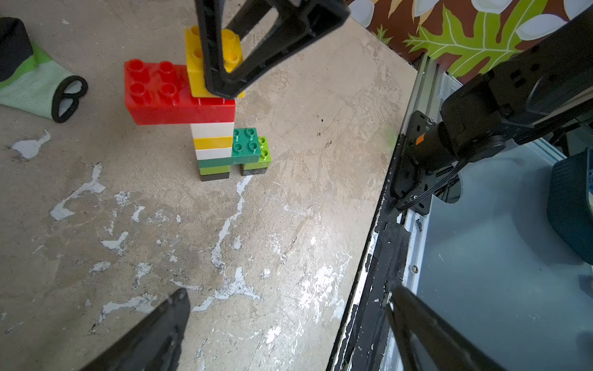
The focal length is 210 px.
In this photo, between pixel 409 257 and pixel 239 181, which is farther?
pixel 409 257

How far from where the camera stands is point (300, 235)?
270mm

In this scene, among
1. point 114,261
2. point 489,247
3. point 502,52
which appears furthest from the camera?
point 502,52

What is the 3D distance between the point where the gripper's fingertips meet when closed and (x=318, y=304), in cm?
18.0

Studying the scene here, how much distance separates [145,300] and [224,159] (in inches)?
5.82

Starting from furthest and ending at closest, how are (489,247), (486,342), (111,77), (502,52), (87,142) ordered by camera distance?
(502,52) > (489,247) > (486,342) > (111,77) > (87,142)

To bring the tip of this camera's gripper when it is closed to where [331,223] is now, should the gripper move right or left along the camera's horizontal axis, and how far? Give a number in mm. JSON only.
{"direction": "right", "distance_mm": 53}

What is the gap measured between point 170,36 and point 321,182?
0.30 metres

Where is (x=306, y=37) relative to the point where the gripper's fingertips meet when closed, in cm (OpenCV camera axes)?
(0.6, -11.5, 0.3)

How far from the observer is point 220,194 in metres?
0.25

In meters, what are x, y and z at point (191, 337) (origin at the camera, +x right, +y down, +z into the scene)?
(-0.099, 0.141, 0.202)

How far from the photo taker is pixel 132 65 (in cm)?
12.7

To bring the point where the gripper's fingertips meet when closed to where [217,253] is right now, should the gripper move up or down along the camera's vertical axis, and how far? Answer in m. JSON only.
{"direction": "down", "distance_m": 0.024}

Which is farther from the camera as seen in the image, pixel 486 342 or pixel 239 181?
pixel 486 342

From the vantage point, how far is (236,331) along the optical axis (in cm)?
21.5

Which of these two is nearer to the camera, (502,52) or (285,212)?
(285,212)

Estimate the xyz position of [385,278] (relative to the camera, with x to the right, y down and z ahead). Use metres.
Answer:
(0.127, 0.125, 0.288)

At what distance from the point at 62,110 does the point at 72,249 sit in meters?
0.14

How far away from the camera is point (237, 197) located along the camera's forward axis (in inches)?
10.22

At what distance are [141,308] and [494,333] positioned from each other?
1.563 feet

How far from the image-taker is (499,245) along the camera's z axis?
1.253 ft

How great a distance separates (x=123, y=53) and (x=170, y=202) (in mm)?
201

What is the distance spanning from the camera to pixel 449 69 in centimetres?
52.4

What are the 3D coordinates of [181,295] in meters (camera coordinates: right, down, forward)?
(-0.048, 0.045, 0.089)

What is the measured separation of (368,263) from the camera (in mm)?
288

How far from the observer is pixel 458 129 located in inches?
10.98

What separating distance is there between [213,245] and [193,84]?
168 mm
